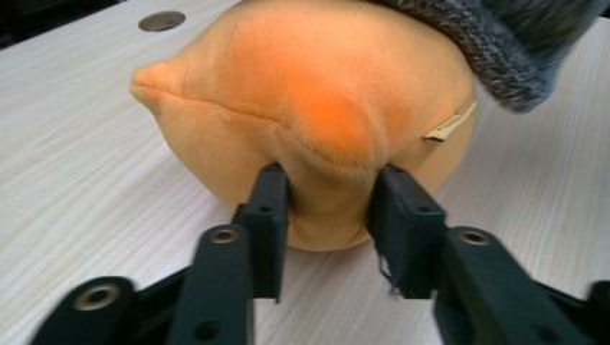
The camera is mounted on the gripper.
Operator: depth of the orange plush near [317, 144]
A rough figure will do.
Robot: 0.10 m
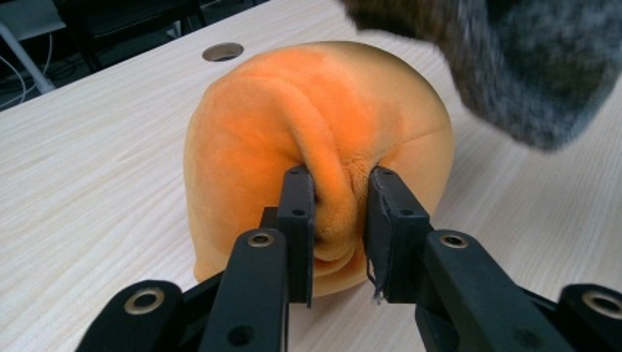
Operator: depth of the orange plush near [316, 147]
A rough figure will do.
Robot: 0.09 m
